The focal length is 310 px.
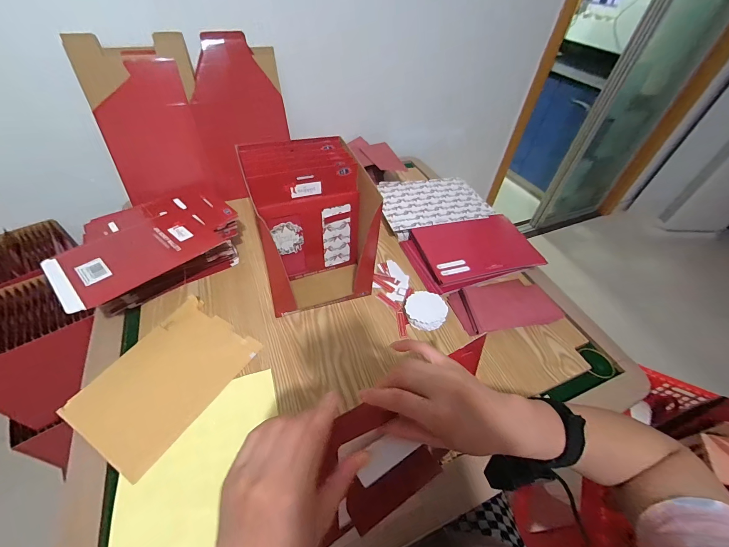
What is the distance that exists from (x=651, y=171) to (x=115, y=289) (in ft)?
8.421

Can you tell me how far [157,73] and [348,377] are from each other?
2.502ft

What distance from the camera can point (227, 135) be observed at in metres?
0.775

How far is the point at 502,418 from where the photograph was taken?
0.863ft

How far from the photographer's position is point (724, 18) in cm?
127.0

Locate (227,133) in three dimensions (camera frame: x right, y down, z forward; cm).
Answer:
(-34.2, -35.0, 77.4)

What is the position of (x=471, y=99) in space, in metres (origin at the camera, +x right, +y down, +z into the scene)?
(0.409, -0.668, 1.187)

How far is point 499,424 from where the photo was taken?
0.259 m

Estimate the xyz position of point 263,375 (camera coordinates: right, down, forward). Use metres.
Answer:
(-0.165, 0.167, 0.507)

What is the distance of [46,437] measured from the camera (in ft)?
2.064

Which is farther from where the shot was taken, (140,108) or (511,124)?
(511,124)

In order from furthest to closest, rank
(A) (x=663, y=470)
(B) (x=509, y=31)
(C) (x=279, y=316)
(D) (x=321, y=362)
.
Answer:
(B) (x=509, y=31)
(C) (x=279, y=316)
(D) (x=321, y=362)
(A) (x=663, y=470)

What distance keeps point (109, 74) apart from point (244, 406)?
0.731 metres

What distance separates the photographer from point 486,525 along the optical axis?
524mm

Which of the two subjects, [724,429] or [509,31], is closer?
[724,429]

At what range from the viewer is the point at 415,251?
27.88 inches

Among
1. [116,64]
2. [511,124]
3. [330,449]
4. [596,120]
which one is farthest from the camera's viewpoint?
[596,120]

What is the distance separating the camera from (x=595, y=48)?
1.990 metres

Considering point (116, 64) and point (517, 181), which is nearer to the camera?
point (116, 64)

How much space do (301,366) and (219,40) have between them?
29.00 inches

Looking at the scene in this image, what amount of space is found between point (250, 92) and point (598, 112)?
1604mm

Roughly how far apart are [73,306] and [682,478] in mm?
756

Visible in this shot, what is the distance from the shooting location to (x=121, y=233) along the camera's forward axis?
601 millimetres
